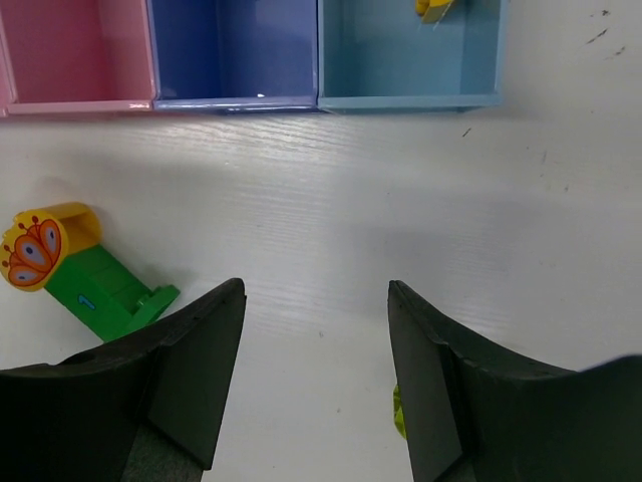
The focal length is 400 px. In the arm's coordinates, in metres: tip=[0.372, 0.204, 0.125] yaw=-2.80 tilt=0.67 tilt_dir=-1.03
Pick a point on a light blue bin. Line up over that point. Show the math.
Light blue bin: pixel (384, 62)
Where the gripper would land: (348, 232)
Gap right in the image ≈ 0.021 m
Gap up in the image ≈ 0.100 m
Image right, in the arm's axes = (cos(yaw), sin(yaw)) = (cos(-2.80), sin(-2.80)) = (-0.942, -0.335)
Image up, in the arm's axes = (-sin(yaw), cos(yaw)) = (0.335, -0.942)
Move = gap right × image right + gap up × image up = 0.021 × (-0.942, -0.335) + 0.100 × (0.335, -0.942) = (0.014, -0.101) m
New position = tip + move = (0.372, 0.204) + (0.014, -0.101) = (0.386, 0.103) m
Distance to move = √(0.014² + (-0.101)²) = 0.102 m
Already lined up (within 0.02 m)? 0.102 ≥ 0.02, so no
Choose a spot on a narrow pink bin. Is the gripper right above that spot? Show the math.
Narrow pink bin: pixel (78, 54)
Where the gripper would land: (348, 232)
Gap right in the image ≈ -0.152 m
Gap up in the image ≈ 0.105 m
Image right, in the arm's axes = (cos(yaw), sin(yaw)) = (cos(-2.80), sin(-2.80)) = (-0.942, -0.335)
Image up, in the arm's axes = (-sin(yaw), cos(yaw)) = (0.335, -0.942)
Move = gap right × image right + gap up × image up = -0.152 × (-0.942, -0.335) + 0.105 × (0.335, -0.942) = (0.178, -0.048) m
New position = tip + move = (0.372, 0.204) + (0.178, -0.048) = (0.550, 0.156) m
Distance to move = √(0.178² + (-0.048)²) = 0.184 m
Lined up (within 0.02 m)? 0.184 ≥ 0.02, so no
